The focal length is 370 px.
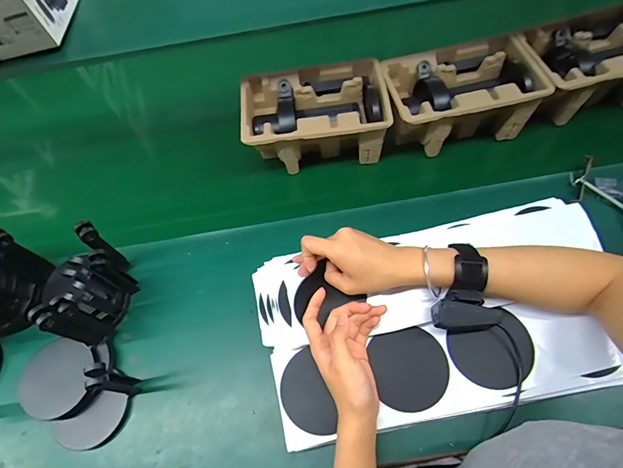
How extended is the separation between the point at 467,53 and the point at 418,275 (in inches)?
15.11

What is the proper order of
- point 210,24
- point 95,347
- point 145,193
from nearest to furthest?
point 95,347, point 145,193, point 210,24

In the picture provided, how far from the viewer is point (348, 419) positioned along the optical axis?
14.53 inches

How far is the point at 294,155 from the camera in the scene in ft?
1.96

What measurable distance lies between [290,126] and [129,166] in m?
0.95

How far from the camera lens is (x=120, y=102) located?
3.490ft

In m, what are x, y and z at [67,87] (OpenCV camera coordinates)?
(-0.609, -0.365, 0.925)

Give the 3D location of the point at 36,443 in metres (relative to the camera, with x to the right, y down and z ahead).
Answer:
(-0.355, 0.270, 0.478)

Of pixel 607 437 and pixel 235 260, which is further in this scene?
pixel 235 260

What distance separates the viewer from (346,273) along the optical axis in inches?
16.40

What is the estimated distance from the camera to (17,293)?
52.1 centimetres

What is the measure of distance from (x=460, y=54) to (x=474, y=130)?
12.0cm

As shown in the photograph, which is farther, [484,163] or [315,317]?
[484,163]

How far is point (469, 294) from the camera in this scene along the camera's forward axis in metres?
0.41

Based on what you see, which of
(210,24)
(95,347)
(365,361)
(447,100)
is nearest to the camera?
(365,361)

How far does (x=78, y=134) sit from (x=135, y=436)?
0.93 meters

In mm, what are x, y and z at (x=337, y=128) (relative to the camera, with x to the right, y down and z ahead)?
(38, -152, 536)

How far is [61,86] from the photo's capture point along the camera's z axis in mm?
920

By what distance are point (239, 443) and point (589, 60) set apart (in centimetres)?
73.0

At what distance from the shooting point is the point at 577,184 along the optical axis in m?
0.56

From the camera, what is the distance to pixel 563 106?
575 millimetres

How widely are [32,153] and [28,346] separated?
786 mm

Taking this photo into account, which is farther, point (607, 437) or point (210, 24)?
point (210, 24)
